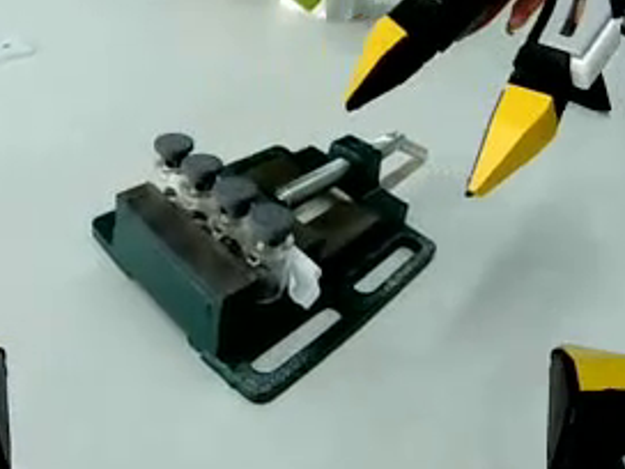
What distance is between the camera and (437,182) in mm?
355

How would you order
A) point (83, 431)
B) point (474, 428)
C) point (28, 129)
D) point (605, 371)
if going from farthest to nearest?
point (28, 129) > point (474, 428) > point (83, 431) > point (605, 371)

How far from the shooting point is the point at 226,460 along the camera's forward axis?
0.557 feet

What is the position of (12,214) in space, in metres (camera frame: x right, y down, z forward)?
(-0.169, -0.005, 0.237)

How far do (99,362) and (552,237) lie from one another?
30.2cm

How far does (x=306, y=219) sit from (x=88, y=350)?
0.128 metres

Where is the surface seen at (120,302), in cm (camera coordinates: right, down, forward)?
(-8.9, 3.4, 21.5)

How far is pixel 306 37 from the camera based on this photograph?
56.4 cm

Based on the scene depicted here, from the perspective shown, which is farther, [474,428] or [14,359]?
[474,428]

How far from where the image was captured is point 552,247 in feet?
1.043

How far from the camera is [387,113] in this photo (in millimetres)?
430

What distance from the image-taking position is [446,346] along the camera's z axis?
0.236 m

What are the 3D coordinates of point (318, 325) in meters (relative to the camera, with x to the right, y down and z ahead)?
(0.003, 0.044, 0.231)

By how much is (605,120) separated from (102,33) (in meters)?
0.651

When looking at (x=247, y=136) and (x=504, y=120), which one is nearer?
(x=504, y=120)

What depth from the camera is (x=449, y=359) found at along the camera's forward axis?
229 mm

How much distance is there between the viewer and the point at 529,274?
290 mm

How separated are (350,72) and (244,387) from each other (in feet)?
1.283

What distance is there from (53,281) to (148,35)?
1.206 feet

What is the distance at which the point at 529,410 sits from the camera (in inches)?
8.28

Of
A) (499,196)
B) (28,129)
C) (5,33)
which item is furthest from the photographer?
(5,33)

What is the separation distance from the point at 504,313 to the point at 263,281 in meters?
0.147

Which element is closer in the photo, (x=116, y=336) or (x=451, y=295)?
(x=116, y=336)
